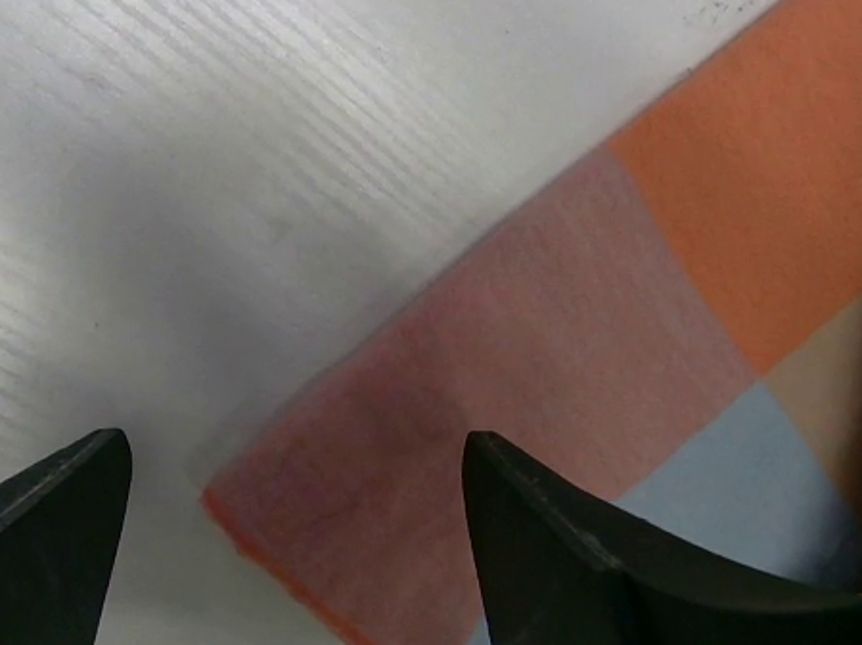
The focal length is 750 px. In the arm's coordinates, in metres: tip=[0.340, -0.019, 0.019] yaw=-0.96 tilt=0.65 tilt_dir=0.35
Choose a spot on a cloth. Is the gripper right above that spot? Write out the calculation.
Cloth: at (696, 328)
Spot straight below the gripper: (294, 443)
Gap right in the image: about 0.087 m
Gap up in the image: about 0.021 m
Image right, in the arm's axes = (cos(yaw), sin(yaw)) = (cos(-0.96), sin(-0.96)) = (0.574, -0.819)
Image up, in the arm's axes = (-sin(yaw), cos(yaw)) = (0.819, 0.574)
Move = gap right * image right + gap up * image up = 0.087 * (0.574, -0.819) + 0.021 * (0.819, 0.574) = (0.067, -0.059) m
Goal = tip + move = (0.340, -0.019) + (0.067, -0.059) = (0.407, -0.078) m
Distance to move = sqrt(0.067^2 + (-0.059)^2) = 0.089 m
Lined up (within 0.02 m)? 0.089 >= 0.02, so no
